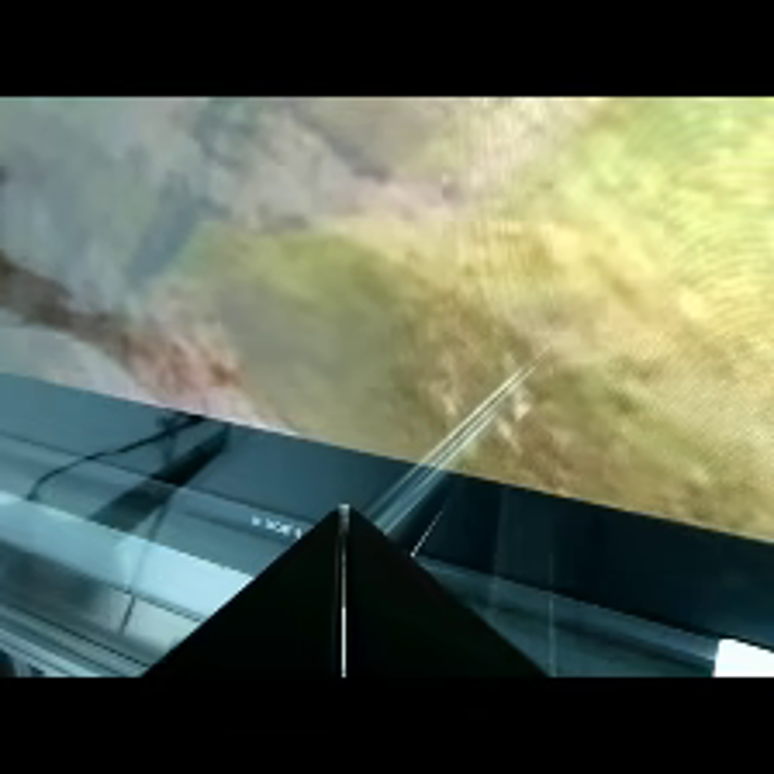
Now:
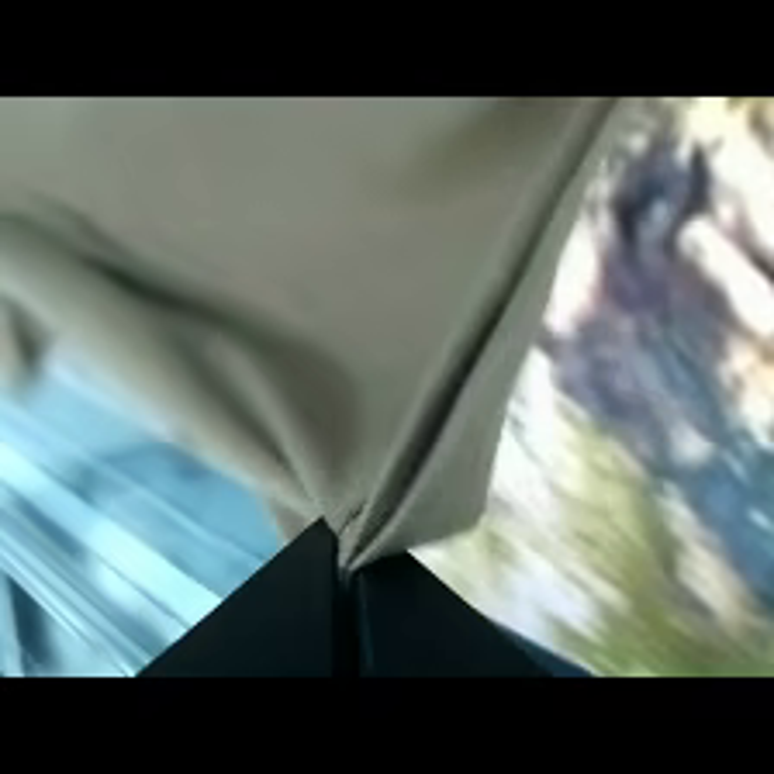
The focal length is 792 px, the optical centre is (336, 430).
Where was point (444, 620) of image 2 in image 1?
on the gripper
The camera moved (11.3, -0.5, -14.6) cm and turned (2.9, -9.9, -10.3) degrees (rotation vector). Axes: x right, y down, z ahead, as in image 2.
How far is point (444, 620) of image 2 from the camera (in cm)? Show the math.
Match in image 1: it moves with the camera, so can't triangulate
Depth by eye ≈ 14.0 cm
